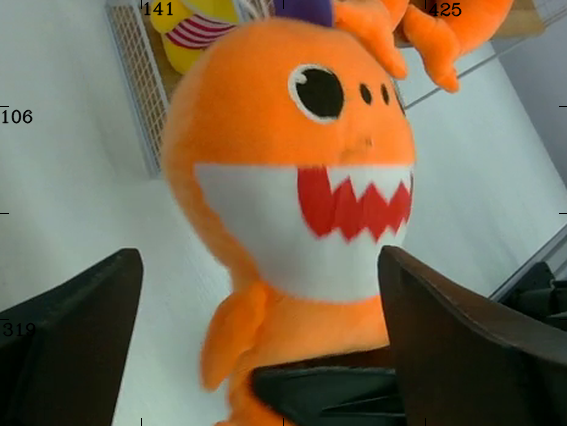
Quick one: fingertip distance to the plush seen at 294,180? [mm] 36 mm
